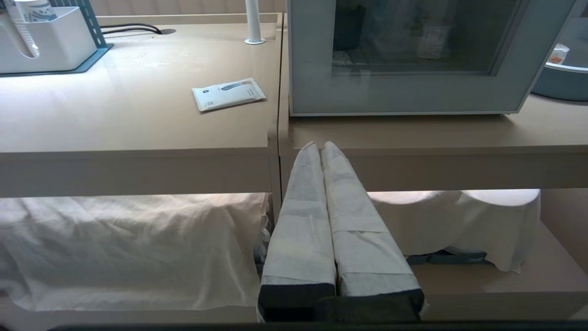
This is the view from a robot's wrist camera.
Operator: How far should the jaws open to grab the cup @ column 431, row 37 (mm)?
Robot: around 41 millimetres
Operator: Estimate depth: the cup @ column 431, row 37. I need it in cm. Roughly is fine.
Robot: around 42 centimetres
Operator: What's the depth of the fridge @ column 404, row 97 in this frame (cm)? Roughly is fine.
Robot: around 47 centimetres
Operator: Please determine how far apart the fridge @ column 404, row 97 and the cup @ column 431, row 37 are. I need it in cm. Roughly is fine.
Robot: around 9 centimetres
